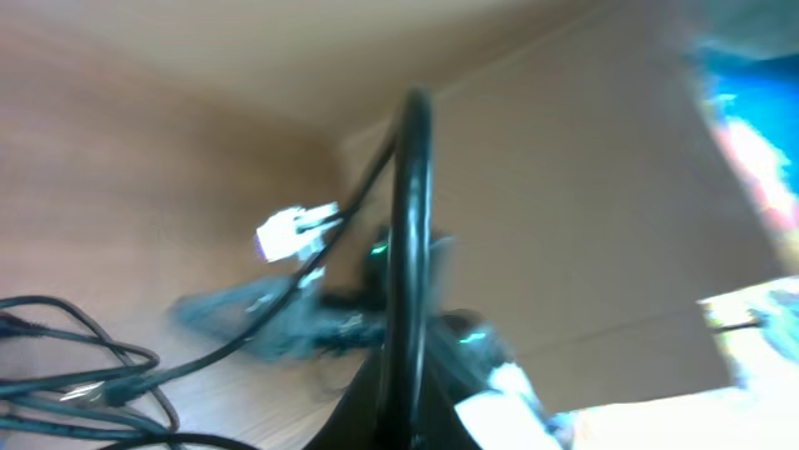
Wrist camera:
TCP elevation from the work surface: 49 cm
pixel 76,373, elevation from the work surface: 0 cm
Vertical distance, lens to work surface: 54 cm
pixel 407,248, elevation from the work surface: 51 cm
